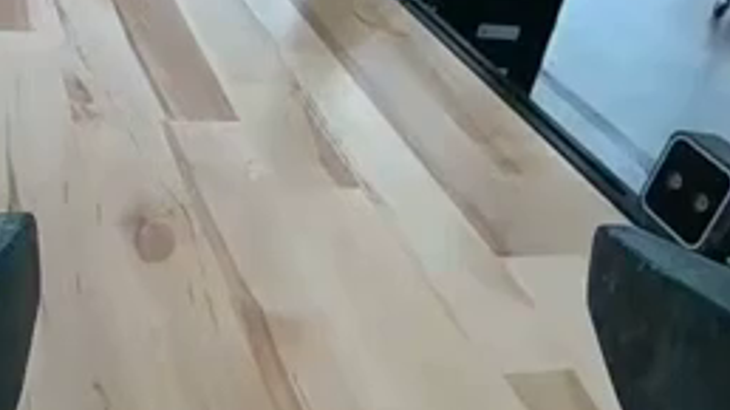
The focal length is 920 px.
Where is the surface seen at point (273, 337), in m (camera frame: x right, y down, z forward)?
(-0.035, 0.049, 0.347)

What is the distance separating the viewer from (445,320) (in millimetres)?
383

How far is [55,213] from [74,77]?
5.00 inches

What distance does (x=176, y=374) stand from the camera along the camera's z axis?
0.318 metres

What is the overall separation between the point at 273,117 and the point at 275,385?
0.201m

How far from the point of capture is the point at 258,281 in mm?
372

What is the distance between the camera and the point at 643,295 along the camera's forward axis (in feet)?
0.338

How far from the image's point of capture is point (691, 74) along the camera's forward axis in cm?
344.9

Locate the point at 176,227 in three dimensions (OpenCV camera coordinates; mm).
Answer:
(-81, 10, 389)

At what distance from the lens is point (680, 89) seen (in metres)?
3.312

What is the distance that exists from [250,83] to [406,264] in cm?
16.9

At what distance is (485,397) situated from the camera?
0.351m

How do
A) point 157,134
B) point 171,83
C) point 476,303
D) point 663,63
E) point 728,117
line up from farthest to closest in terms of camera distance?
point 663,63 → point 728,117 → point 171,83 → point 157,134 → point 476,303

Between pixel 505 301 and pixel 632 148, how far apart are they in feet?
8.213

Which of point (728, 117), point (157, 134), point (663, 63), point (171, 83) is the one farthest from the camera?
point (663, 63)

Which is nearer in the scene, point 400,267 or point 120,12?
point 400,267

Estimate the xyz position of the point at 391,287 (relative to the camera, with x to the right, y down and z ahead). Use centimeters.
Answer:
(1.0, 3.3, 39.4)

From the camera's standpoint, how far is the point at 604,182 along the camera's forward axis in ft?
1.704

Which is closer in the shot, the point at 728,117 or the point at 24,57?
the point at 24,57

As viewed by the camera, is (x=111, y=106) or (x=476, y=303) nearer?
(x=476, y=303)

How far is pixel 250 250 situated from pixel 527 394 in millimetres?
123

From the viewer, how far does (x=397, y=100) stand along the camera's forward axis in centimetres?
54.8
